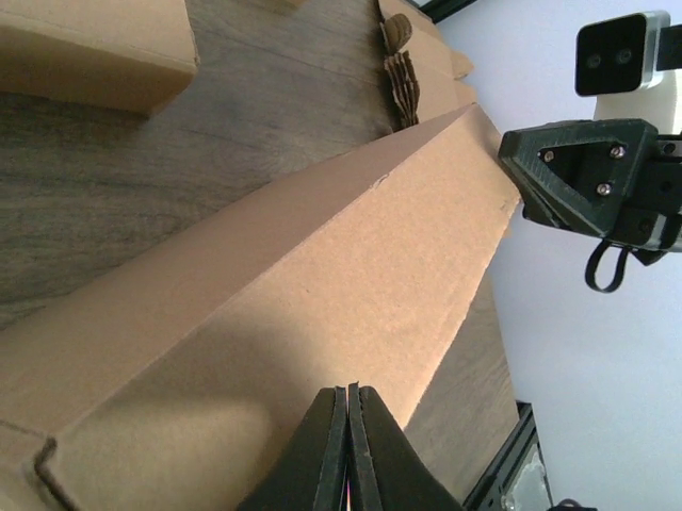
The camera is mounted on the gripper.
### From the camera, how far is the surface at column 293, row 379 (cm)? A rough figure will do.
10 centimetres from the camera.

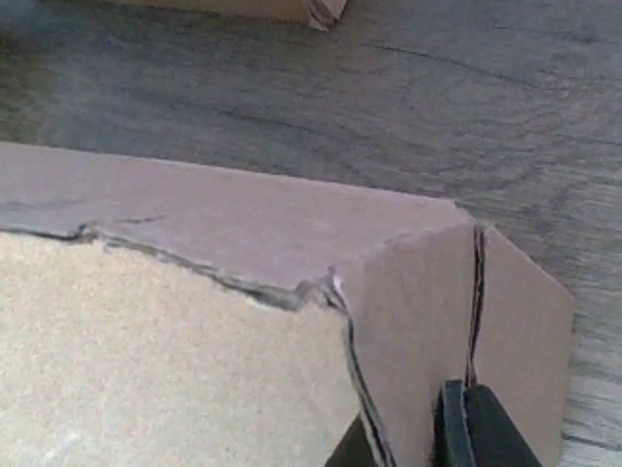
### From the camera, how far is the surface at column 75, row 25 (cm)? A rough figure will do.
40 centimetres from the camera.

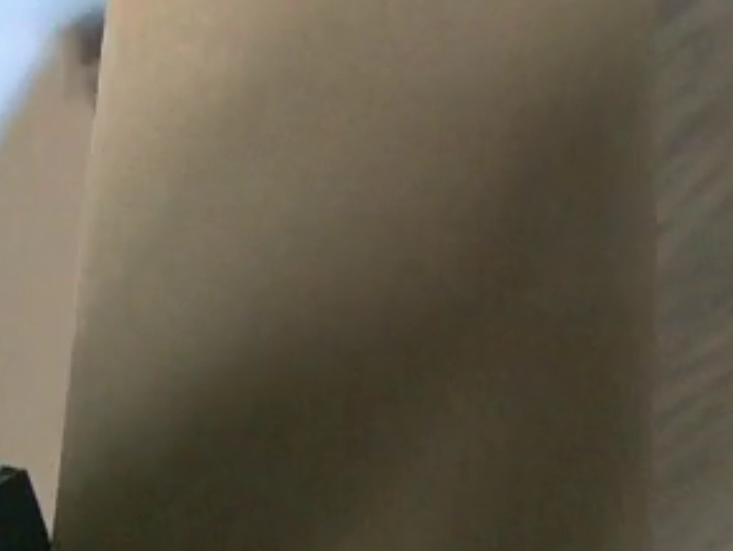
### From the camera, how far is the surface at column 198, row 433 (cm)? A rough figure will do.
10 centimetres from the camera.

